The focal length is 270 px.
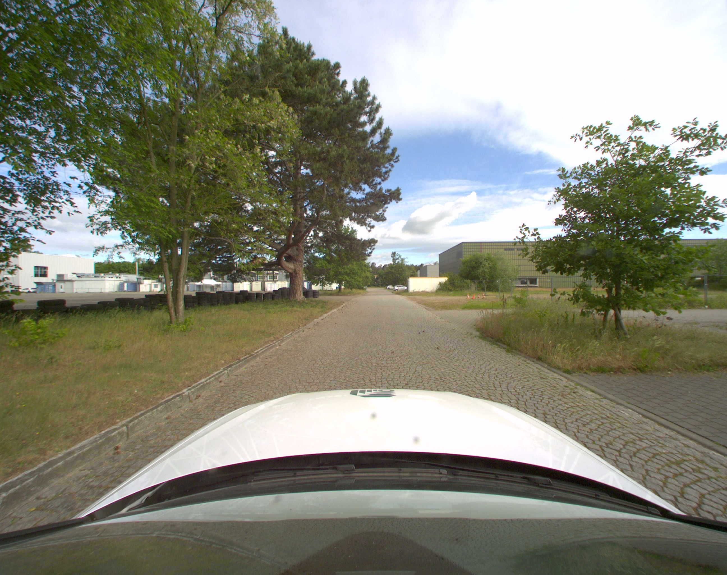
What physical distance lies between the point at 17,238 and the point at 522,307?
14976 millimetres

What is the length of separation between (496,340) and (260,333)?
6.78 meters

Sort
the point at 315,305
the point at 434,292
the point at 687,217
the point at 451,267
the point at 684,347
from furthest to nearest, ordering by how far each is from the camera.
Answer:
the point at 451,267 → the point at 434,292 → the point at 315,305 → the point at 687,217 → the point at 684,347

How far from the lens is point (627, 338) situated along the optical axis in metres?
5.93

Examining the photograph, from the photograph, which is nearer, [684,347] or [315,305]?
[684,347]

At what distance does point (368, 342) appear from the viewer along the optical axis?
24.0ft

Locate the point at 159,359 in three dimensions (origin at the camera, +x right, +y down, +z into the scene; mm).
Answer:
(-3842, 1330, 4997)

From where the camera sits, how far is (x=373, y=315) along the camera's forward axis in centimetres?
1401

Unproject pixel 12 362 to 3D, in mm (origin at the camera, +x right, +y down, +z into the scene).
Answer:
(-5855, 1235, 4467)

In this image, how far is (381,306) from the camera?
2060cm

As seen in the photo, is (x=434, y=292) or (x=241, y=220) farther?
(x=434, y=292)

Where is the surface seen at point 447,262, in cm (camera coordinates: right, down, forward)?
(2054, -612, 7069)

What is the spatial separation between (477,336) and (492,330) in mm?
497

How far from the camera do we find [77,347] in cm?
556

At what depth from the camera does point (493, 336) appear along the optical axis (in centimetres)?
807

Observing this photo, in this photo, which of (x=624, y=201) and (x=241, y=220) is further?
(x=241, y=220)

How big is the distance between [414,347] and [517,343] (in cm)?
250

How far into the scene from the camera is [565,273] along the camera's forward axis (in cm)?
782

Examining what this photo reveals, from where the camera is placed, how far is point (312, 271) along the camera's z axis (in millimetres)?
25000

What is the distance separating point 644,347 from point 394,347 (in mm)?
4932

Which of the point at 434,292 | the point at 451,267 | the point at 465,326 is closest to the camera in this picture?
the point at 465,326

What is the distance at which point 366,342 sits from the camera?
746 cm

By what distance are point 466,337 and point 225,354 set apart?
645 centimetres
